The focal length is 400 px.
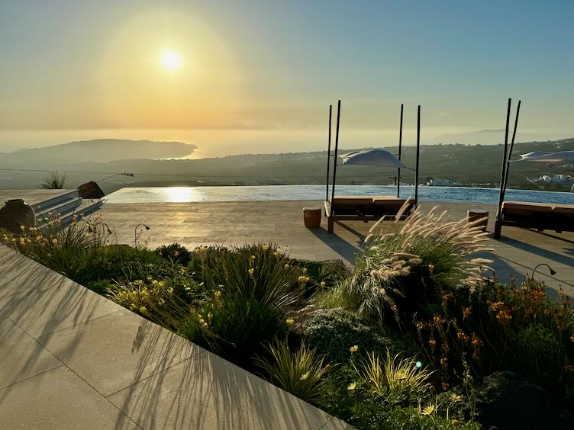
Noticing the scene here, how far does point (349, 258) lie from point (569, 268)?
3.59 metres

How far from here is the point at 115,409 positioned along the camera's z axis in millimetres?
2220

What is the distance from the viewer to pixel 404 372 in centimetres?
275

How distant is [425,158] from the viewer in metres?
46.0

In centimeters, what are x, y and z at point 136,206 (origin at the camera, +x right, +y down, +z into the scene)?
(-467, -25, 1252)

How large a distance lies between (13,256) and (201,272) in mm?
2565

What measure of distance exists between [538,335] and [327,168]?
9.02 metres

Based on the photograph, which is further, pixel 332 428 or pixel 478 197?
pixel 478 197

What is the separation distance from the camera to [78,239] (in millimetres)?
5823

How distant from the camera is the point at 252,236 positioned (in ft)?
27.9

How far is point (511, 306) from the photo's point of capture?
3503 mm

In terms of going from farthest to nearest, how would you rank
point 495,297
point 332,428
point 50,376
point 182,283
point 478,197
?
1. point 478,197
2. point 182,283
3. point 495,297
4. point 50,376
5. point 332,428

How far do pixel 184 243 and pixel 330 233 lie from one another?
317cm

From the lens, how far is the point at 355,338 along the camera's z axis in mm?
3348

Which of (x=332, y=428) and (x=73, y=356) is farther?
(x=73, y=356)

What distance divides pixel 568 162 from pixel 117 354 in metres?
11.5

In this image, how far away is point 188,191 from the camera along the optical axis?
16.2m

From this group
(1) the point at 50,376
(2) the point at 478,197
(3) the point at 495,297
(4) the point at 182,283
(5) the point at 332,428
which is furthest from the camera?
(2) the point at 478,197

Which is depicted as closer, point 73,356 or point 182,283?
point 73,356

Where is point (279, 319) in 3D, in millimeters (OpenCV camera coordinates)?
(-63, 907, 3504)

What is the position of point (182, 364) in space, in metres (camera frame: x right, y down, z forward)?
(-0.69, 0.98, 2.65)

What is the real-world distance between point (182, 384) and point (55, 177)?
15499mm

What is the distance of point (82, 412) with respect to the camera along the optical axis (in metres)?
2.21
